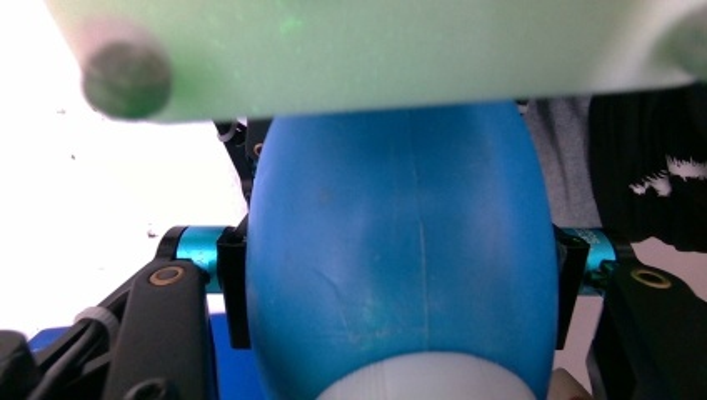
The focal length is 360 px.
Question: Where in the image can you see the blue bottle? (Use "N/A" if it's out of view.)
Answer: [401, 250]

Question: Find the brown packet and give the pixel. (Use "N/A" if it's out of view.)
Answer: N/A

